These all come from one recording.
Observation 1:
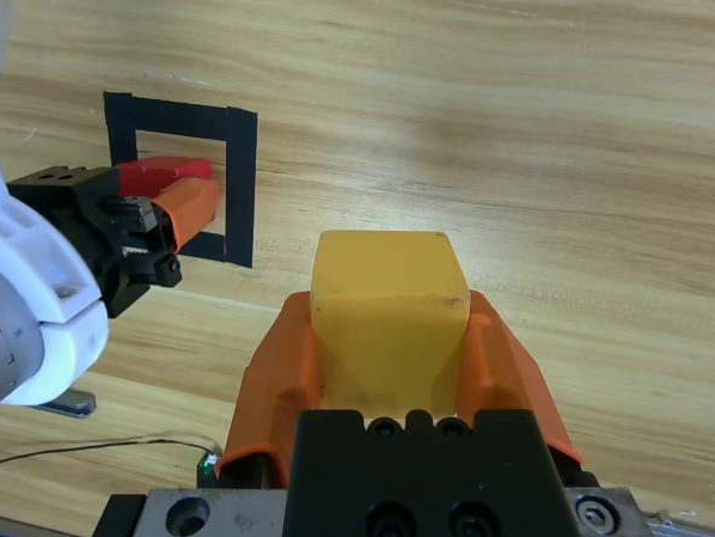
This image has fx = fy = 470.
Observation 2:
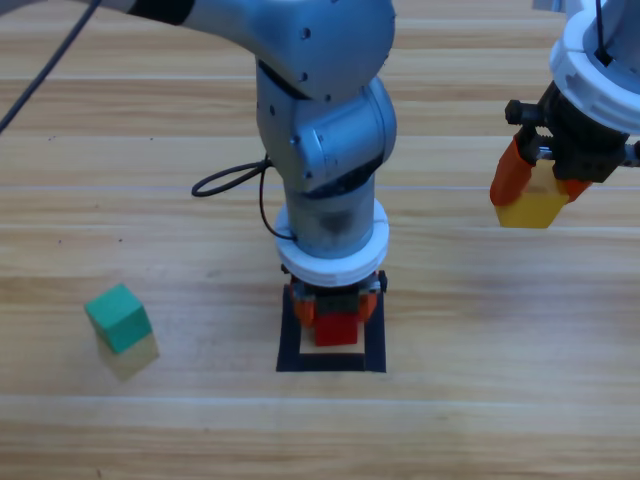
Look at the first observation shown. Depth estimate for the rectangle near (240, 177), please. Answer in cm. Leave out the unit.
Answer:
30.2
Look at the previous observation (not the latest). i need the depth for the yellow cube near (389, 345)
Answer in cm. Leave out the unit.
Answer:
12.5
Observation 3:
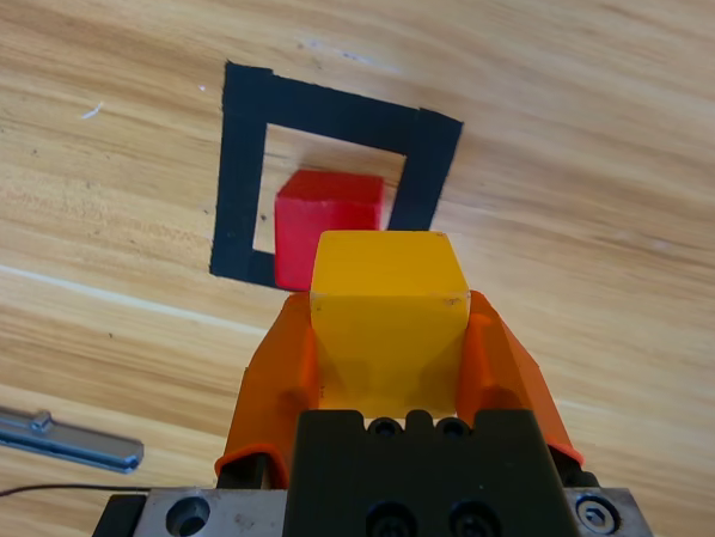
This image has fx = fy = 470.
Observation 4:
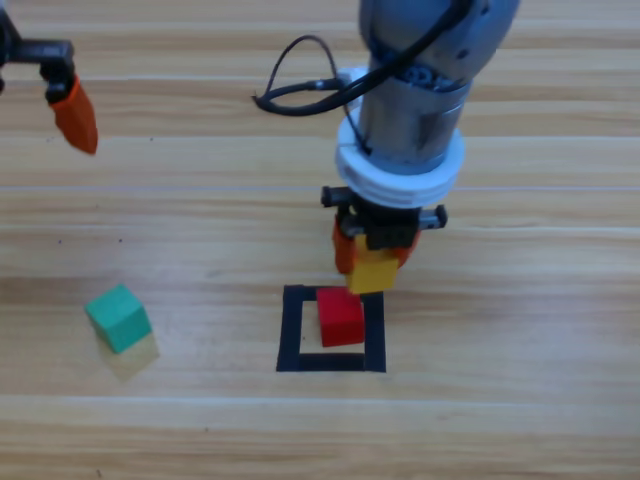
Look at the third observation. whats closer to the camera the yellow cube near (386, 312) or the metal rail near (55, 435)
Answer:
yellow cube
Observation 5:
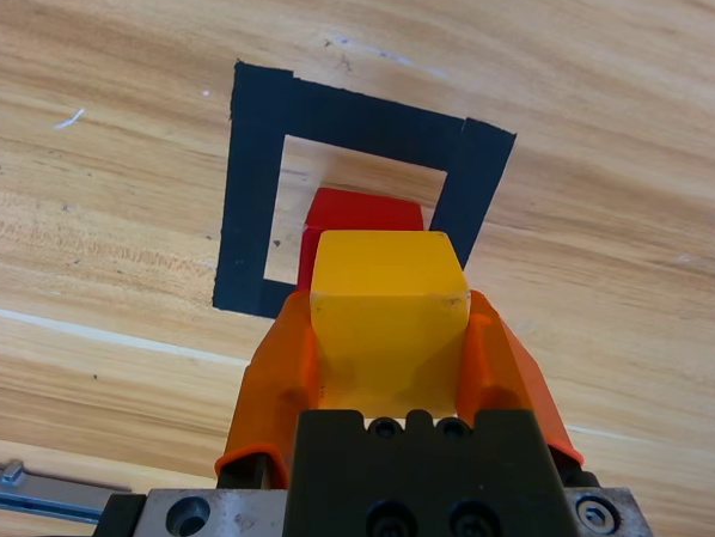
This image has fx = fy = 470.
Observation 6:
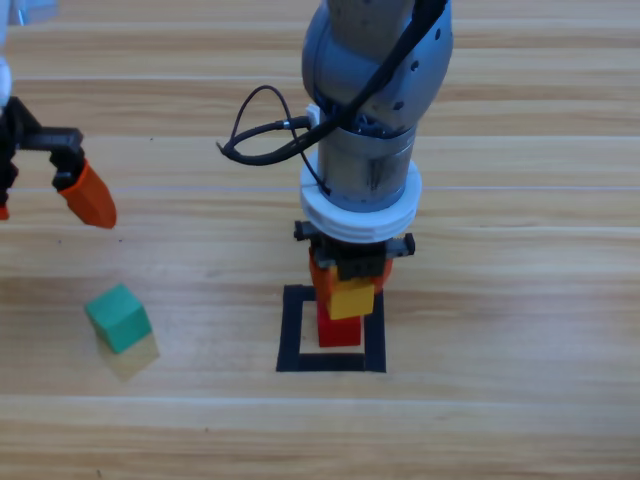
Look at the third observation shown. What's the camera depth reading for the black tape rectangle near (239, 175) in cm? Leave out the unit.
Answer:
21.9
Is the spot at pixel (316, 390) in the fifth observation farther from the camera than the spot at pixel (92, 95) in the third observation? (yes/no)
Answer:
No.
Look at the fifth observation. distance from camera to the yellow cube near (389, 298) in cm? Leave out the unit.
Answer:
11.9
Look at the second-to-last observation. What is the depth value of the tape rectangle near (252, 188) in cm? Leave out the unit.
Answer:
18.4
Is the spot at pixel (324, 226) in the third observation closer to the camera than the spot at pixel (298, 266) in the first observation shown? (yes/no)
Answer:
Yes.
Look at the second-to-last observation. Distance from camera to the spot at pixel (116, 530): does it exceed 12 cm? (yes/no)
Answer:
No.
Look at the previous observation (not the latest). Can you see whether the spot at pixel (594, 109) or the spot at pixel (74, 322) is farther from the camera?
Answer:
spot at pixel (74, 322)
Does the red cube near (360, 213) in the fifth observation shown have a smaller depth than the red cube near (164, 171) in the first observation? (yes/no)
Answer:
Yes.
